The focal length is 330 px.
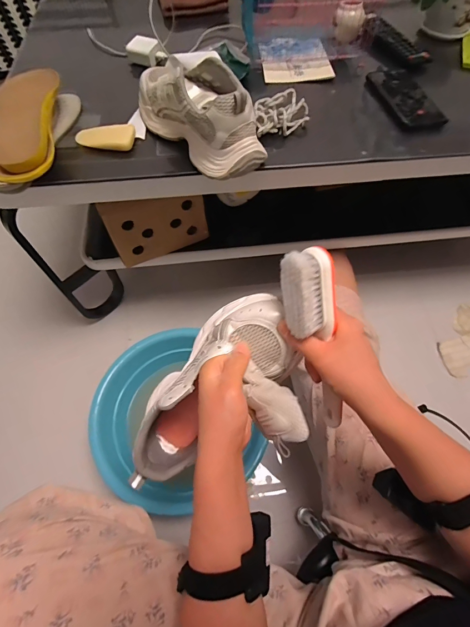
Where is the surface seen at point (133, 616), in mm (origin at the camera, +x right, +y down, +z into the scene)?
(-90, 269, 292)

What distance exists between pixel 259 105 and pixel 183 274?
20.68 inches

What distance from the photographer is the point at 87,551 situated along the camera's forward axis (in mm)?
310

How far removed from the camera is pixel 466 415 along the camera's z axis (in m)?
0.795

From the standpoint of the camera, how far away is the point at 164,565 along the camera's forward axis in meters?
0.334

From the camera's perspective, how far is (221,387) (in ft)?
1.023

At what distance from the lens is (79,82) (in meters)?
0.776

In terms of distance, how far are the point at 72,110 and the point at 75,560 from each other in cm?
63.5

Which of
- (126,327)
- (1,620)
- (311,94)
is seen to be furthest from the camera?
(126,327)

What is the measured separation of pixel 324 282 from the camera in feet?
0.987

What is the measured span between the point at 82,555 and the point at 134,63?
78.1cm

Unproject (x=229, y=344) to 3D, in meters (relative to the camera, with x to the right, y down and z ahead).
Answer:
(-0.006, 0.032, 0.345)

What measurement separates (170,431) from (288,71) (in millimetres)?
659

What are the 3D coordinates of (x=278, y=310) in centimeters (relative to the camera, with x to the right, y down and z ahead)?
(4.4, -0.3, 33.9)

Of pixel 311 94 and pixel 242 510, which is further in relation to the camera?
pixel 311 94

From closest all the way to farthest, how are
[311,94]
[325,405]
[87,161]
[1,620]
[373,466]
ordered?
[1,620] < [325,405] < [373,466] < [87,161] < [311,94]

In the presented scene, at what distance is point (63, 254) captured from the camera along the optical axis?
37.67 inches

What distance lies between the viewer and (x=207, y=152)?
0.467 m

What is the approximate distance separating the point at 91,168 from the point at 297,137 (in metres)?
0.337

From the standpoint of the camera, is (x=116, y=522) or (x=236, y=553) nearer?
(x=236, y=553)

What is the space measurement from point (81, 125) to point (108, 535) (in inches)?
24.01

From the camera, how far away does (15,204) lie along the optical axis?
1.747 feet

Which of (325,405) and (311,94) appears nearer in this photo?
(325,405)
